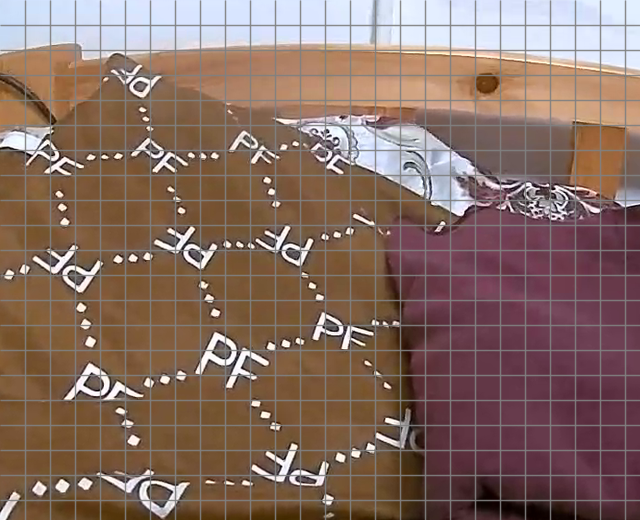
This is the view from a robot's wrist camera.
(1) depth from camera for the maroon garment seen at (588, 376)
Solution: 0.288 metres
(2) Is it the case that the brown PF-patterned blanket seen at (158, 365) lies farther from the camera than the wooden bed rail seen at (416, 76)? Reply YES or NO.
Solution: NO
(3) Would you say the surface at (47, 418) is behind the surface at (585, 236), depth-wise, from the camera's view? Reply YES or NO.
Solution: NO
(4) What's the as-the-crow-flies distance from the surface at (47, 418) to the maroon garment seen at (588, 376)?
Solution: 0.239 metres
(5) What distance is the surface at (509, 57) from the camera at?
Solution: 0.561 metres
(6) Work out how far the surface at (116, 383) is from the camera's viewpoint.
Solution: 0.317 metres
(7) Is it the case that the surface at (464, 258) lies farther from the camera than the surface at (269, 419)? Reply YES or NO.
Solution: YES
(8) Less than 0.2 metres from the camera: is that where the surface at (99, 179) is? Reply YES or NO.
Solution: NO
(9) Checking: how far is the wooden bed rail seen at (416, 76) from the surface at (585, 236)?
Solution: 0.229 metres
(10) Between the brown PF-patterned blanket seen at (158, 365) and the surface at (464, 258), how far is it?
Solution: 0.191 metres
